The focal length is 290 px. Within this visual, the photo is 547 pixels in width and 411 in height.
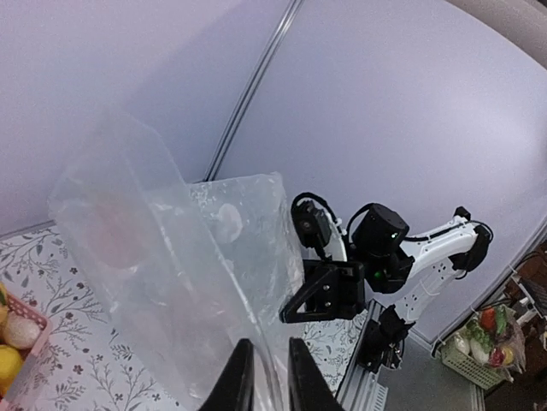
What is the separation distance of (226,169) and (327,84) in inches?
18.78

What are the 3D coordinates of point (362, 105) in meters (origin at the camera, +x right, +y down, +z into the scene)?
(0.274, -0.285, 0.808)

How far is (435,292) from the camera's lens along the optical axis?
576 millimetres

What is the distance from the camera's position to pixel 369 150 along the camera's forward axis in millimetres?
827

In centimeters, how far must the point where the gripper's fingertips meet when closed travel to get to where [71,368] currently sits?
45.3

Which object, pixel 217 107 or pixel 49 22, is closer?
pixel 49 22

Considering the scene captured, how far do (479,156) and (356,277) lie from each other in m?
0.643

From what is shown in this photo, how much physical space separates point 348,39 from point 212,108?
18.67 inches

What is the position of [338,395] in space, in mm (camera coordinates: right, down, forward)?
(148, 424, 533)

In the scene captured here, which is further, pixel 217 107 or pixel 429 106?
pixel 217 107

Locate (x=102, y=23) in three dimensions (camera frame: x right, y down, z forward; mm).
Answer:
(-309, -328, 407)

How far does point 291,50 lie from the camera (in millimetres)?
867

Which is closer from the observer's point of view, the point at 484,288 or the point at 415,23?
the point at 415,23

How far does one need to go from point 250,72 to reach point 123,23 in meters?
0.516

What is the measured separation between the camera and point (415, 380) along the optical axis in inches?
25.66

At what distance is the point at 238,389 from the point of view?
0.063 metres

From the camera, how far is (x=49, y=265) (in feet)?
1.511

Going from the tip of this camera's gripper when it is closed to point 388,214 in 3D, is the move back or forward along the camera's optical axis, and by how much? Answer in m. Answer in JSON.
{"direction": "forward", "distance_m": 0.293}

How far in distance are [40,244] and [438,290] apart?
887 millimetres

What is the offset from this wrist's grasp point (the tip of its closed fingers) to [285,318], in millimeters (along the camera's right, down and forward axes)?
(15, 69, 190)

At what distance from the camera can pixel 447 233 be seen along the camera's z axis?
47.4 centimetres

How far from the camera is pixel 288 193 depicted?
3.175ft

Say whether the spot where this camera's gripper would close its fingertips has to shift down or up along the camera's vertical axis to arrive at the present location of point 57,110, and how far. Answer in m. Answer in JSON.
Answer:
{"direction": "up", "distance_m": 0.226}

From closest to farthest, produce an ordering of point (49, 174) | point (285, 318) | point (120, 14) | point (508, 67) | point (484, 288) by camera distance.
point (285, 318)
point (120, 14)
point (49, 174)
point (508, 67)
point (484, 288)

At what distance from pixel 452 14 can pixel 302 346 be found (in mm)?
950

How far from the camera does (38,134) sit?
42.5cm

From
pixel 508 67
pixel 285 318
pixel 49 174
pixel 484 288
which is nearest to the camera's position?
pixel 285 318
